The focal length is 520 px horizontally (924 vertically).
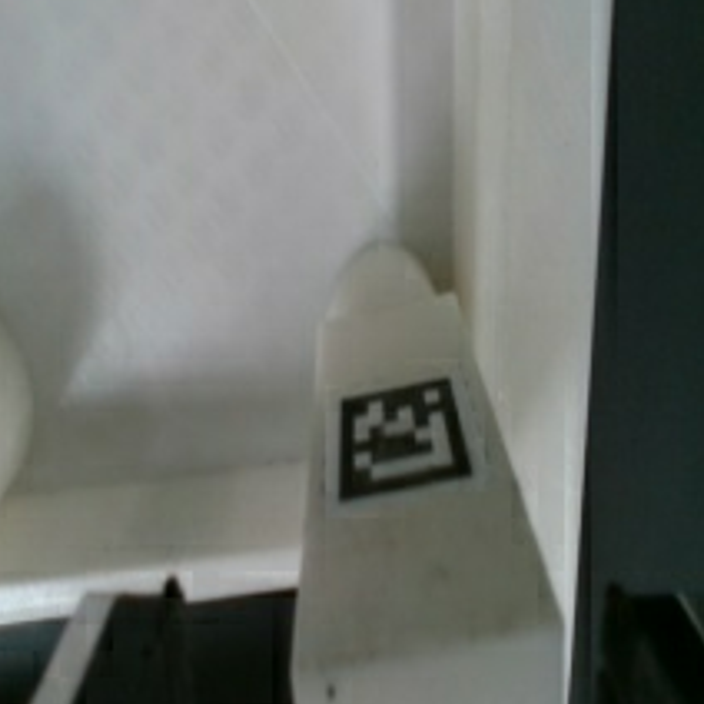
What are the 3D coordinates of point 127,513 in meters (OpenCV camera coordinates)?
(-0.062, 0.025, 0.147)

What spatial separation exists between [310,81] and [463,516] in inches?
3.23

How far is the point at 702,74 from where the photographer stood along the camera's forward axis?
13.6cm

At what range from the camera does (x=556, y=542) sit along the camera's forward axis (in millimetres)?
131

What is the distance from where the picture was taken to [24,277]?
140 mm

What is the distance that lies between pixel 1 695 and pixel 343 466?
0.151 metres

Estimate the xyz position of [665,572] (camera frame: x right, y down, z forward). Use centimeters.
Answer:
(10.0, 4.0, 16.7)

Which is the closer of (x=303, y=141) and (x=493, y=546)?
(x=493, y=546)

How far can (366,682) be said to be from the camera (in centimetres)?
6.2

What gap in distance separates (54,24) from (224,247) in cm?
4.9

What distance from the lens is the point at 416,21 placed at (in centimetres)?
12.9

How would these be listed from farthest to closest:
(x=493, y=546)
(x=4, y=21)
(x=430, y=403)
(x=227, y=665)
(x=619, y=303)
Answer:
(x=227, y=665) > (x=619, y=303) > (x=4, y=21) > (x=430, y=403) > (x=493, y=546)

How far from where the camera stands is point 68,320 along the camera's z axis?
143 mm

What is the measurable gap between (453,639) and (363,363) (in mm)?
48

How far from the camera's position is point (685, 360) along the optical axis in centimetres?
15.2

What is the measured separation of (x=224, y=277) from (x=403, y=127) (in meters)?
0.052

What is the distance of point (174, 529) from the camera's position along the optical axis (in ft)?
0.462

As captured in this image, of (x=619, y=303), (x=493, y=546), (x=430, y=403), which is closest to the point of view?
(x=493, y=546)

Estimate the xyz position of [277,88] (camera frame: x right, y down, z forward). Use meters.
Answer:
(-0.019, -0.037, 0.132)

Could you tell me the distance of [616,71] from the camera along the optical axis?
0.442 feet

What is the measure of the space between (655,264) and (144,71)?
0.139 meters

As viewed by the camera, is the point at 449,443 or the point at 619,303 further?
the point at 619,303

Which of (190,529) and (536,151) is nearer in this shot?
(536,151)
